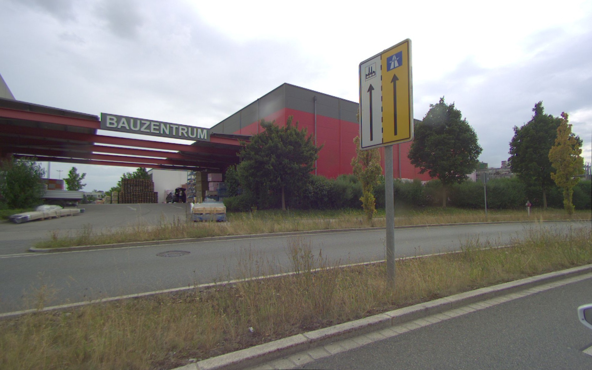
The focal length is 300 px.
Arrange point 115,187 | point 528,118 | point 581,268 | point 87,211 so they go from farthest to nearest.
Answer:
point 115,187 > point 528,118 > point 87,211 > point 581,268

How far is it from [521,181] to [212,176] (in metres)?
32.3

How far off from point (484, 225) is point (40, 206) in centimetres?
2206

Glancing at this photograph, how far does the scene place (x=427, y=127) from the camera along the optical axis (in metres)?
25.4

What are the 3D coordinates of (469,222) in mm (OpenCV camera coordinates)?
(8398, 1658, 14903)

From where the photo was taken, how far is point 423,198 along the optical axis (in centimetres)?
2810

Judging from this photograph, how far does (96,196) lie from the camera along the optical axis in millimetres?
61032

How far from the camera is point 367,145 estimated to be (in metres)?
5.42

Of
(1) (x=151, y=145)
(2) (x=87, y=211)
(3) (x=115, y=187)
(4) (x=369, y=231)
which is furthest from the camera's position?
(3) (x=115, y=187)

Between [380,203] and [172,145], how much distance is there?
751 inches

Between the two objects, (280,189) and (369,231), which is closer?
(369,231)

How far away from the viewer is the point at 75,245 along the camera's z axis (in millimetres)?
7496

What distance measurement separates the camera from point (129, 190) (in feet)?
170

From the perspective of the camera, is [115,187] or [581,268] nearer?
[581,268]

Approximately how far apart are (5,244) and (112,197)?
5075 cm

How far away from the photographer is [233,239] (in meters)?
9.13

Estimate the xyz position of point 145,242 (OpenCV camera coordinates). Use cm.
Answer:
(-423, 147, 841)

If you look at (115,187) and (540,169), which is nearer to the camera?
(540,169)

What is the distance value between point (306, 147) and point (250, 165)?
384 cm

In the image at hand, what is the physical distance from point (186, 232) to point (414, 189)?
2037 cm

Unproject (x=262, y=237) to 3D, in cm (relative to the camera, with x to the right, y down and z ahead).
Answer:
(-112, 151, 954)

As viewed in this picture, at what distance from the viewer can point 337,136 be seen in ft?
108

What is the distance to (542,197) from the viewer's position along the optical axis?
101 feet
